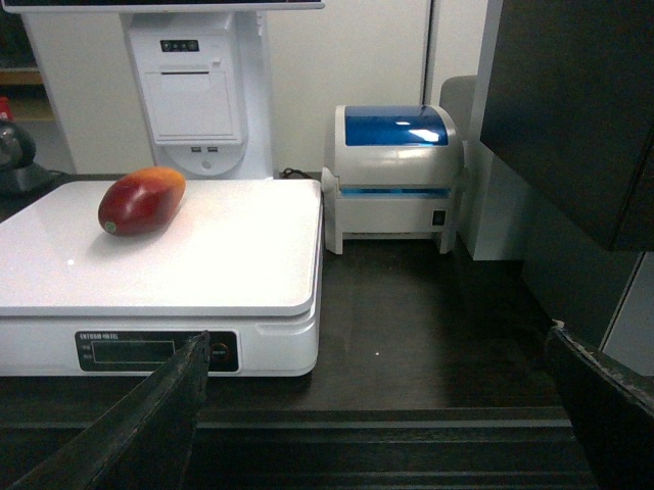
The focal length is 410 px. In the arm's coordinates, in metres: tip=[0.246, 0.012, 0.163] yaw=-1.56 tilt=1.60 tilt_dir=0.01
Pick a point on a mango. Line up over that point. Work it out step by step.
Mango: pixel (139, 203)
Going straight down, the gripper lands: below the picture
Gap right in the picture ≈ -0.199 m
Gap up in the picture ≈ 0.286 m
Picture right, in the arm's axes = (cos(yaw), sin(yaw)) = (cos(-1.56), sin(-1.56)) = (0.011, -1.000)
Picture up, in the arm's axes = (-sin(yaw), cos(yaw)) = (1.000, 0.011)
Move = gap right × picture right + gap up × picture up = -0.199 × (0.011, -1.000) + 0.286 × (1.000, 0.011) = (0.284, 0.202) m
Target = tip + move = (0.246, 0.012) + (0.284, 0.202) = (0.530, 0.214) m
Length of the move = √(0.284² + 0.202²) = 0.349 m
Lined up before the move (within 0.02 m)? 0.349 ≥ 0.02, so no
